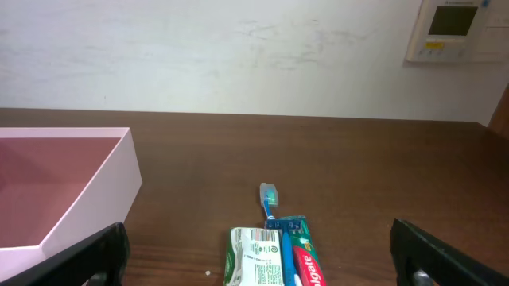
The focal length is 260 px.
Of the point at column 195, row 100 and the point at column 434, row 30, the point at column 434, row 30 is higher.
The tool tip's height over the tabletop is 17.2 cm.
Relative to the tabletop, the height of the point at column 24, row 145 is 6.9 cm.
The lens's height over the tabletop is 24.9 cm.
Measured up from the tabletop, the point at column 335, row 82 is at 8.6 cm.
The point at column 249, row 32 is 18.5 cm above the tabletop.
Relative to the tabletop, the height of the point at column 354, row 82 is 8.8 cm.
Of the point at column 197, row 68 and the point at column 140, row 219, the point at column 140, row 219 is lower.
